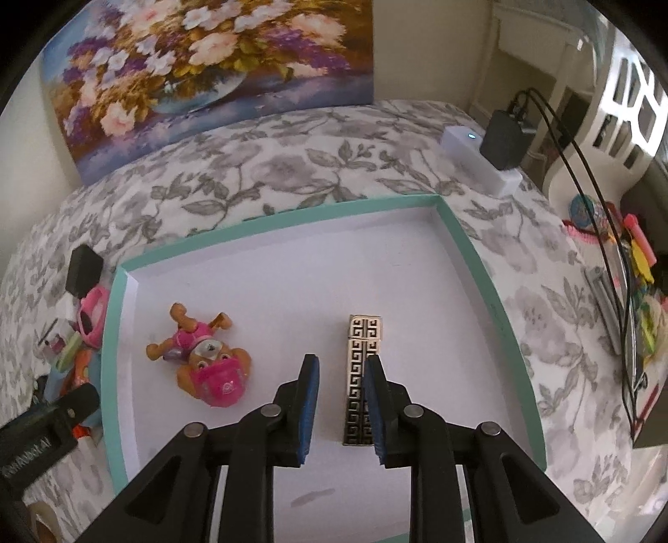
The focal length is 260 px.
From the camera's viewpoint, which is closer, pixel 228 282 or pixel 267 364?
pixel 267 364

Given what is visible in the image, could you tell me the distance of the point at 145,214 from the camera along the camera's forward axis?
237 mm

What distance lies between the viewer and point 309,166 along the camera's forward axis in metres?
0.259

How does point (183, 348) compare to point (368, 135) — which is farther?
point (368, 135)

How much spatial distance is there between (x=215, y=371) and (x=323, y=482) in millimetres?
95

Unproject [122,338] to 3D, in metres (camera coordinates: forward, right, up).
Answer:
(0.159, -0.184, -0.038)

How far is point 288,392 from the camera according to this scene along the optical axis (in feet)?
0.313

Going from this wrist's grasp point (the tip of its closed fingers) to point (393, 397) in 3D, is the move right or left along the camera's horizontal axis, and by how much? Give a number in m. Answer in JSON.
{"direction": "right", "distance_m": 0.019}

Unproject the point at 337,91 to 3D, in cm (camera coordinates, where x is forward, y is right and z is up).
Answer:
(31.8, -0.2, 32.6)

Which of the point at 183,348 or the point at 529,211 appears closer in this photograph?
the point at 183,348

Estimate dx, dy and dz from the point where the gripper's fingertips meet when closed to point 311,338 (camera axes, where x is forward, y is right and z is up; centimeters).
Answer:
(4.2, -2.0, 0.6)

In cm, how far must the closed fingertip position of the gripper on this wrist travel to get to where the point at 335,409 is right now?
4.2

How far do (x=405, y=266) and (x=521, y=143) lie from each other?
8.01 inches

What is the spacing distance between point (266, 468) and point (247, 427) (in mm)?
18

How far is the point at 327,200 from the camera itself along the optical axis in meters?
0.234

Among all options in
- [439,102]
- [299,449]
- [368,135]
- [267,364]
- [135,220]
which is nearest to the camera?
[299,449]

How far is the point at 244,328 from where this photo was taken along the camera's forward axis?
0.174 m

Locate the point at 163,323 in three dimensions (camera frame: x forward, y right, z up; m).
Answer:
(0.175, -0.144, -0.024)

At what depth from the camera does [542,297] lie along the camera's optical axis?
0.188 meters

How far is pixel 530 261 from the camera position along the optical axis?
0.674ft

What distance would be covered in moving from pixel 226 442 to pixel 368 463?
10.5cm

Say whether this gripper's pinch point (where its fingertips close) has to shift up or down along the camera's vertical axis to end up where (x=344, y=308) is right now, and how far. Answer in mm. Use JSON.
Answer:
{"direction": "up", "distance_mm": 27}

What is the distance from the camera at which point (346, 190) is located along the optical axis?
24.0cm

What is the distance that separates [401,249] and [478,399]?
131 millimetres

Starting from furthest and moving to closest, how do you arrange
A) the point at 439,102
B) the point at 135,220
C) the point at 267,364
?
the point at 439,102
the point at 135,220
the point at 267,364

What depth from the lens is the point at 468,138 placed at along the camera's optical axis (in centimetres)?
25.6

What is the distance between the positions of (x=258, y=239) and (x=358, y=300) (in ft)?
0.307
